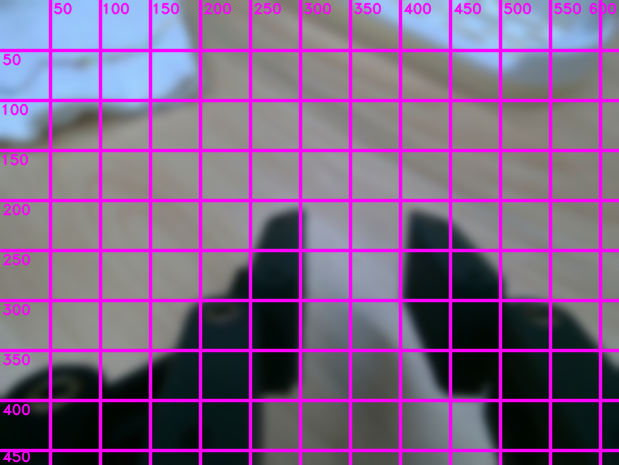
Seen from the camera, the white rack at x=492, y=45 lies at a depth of 178 millimetres.
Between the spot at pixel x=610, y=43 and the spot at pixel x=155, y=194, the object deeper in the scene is the spot at pixel x=610, y=43.
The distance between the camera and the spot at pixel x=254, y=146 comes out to 164 millimetres.
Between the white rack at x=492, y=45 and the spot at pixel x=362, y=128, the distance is 70 millimetres.
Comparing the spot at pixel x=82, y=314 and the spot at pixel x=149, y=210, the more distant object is the spot at pixel x=149, y=210.
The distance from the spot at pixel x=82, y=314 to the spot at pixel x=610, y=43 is 255 millimetres.
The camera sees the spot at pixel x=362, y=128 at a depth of 168 millimetres.
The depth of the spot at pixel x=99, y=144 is 166 millimetres.
